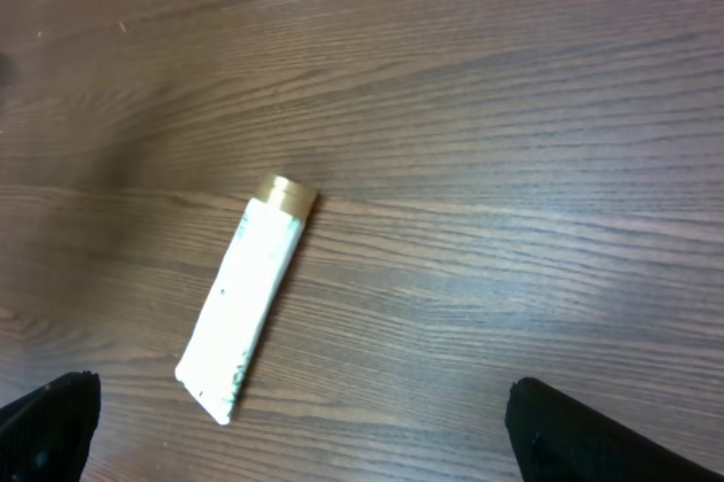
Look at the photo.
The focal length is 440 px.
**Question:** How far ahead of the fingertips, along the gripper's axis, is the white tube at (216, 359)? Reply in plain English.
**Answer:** The remaining forward travel before the fingers are even with the white tube at (216, 359) is 22.5 cm.

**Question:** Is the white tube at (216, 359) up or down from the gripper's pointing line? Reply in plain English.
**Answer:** In gripper coordinates, pointing straight at the white tube at (216, 359) requires the gripper to move down.

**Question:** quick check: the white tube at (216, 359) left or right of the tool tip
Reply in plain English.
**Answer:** To grasp the white tube at (216, 359), the jaws have to slide left.

